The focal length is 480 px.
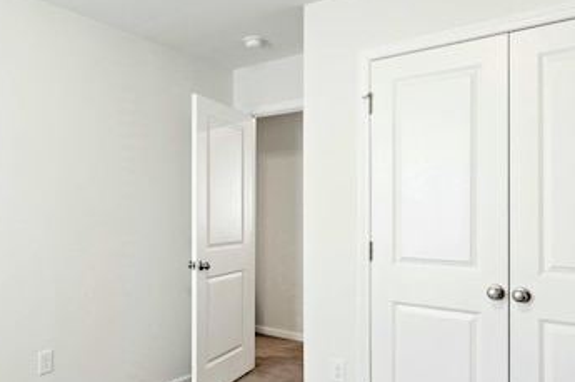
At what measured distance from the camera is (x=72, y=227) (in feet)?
8.70

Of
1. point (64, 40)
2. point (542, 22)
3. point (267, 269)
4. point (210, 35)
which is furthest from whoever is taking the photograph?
point (267, 269)

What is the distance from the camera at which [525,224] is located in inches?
86.9

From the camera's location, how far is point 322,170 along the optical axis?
105 inches

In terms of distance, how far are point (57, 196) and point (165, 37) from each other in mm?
1317

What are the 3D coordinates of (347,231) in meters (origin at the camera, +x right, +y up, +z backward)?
(0.29, -0.21, -2.59)

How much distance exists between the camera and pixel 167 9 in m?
2.75

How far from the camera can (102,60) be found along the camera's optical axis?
9.47 feet

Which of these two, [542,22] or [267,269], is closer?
[542,22]

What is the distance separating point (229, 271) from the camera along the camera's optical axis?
3.44 m

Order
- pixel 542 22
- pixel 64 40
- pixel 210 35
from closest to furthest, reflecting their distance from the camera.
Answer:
1. pixel 542 22
2. pixel 64 40
3. pixel 210 35

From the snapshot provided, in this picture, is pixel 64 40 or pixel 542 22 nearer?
pixel 542 22

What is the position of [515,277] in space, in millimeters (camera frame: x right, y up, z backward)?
(951, -376, -2219)

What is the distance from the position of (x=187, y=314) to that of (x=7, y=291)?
4.71 feet

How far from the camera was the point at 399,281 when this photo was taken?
2450 mm

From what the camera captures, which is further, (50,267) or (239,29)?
(239,29)

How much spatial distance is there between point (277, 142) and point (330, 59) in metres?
2.58

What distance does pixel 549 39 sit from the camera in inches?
86.5

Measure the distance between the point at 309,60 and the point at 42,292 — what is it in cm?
196

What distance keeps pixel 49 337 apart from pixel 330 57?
219 cm

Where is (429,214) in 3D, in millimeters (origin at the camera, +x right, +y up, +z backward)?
(646, -116, -2404)

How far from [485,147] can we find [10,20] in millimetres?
2423

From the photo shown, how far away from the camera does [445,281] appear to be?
2353mm
